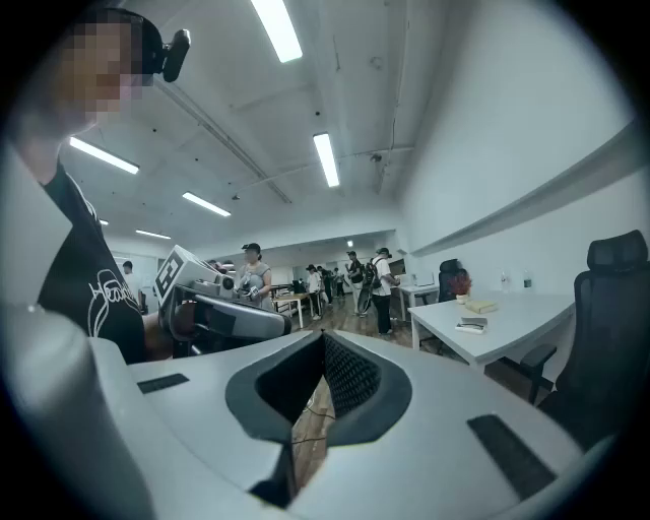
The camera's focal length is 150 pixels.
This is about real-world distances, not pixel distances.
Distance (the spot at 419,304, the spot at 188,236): 24 ft
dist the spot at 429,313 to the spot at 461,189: 5 ft
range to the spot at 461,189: 4 ft
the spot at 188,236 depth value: 15 ft
